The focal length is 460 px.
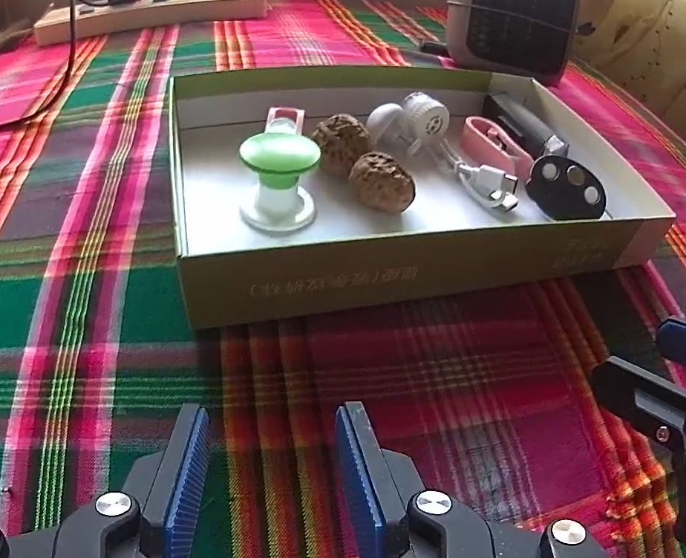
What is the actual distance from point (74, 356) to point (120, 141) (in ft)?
0.49

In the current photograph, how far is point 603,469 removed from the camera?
137mm

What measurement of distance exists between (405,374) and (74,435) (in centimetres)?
11.2

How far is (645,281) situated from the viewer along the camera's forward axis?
21.2 centimetres

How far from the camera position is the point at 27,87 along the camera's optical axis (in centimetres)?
28.7

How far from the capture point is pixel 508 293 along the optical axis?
0.19m

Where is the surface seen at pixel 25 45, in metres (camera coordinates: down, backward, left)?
(-0.277, -0.380, 0.347)

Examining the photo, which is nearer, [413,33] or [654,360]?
[654,360]

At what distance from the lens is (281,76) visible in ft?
0.77

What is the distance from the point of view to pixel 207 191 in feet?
0.67

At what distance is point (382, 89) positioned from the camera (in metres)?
0.26

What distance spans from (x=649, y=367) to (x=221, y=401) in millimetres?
183

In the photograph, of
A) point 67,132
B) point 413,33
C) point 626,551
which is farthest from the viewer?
point 413,33

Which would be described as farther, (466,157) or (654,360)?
(466,157)

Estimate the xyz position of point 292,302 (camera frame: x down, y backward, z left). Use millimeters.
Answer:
(8, -152, 17)

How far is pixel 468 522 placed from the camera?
73 mm

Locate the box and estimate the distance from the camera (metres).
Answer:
(419, 270), 0.160 metres

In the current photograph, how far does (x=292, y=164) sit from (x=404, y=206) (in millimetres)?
56
